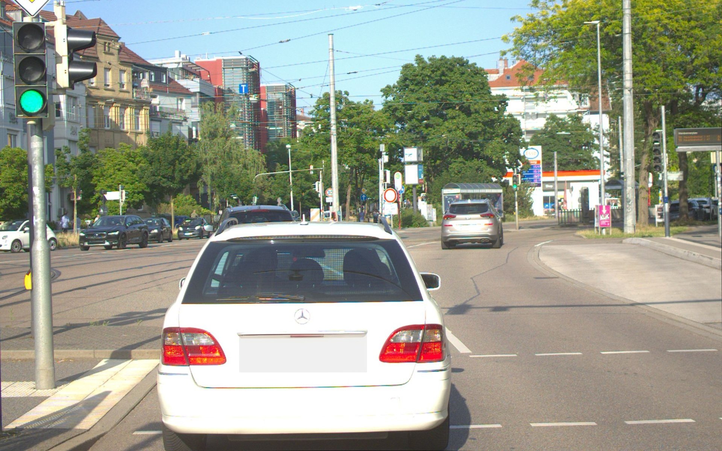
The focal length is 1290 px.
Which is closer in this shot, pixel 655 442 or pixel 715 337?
pixel 655 442

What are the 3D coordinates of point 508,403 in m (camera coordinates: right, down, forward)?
(1.20, 1.45, 10.34)

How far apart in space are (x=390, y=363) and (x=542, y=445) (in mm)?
2023

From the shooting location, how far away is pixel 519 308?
1933cm

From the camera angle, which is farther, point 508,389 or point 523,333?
point 523,333

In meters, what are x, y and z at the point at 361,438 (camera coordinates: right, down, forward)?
(0.02, 1.15, 6.84)

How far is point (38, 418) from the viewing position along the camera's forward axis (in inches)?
380

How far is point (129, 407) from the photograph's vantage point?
1026 centimetres

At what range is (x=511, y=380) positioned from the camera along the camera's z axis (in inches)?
459

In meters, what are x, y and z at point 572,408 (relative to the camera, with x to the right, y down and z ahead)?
(1.66, 1.45, 9.99)

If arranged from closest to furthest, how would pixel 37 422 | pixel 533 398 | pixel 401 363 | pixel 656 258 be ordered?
pixel 401 363, pixel 37 422, pixel 533 398, pixel 656 258

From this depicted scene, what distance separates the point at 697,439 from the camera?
8.66 meters

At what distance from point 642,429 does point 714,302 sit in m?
10.2

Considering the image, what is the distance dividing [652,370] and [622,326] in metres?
4.13

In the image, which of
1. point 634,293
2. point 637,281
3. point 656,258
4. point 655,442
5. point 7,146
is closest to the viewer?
point 655,442

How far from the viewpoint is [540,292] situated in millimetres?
22287

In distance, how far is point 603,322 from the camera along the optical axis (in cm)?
1677

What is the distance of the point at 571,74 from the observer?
5742 cm

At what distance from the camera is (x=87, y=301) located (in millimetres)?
21532

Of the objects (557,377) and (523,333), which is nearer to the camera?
(557,377)

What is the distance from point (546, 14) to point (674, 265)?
1305 inches

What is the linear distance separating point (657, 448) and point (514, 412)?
1.80m

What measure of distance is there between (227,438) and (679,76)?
51454mm
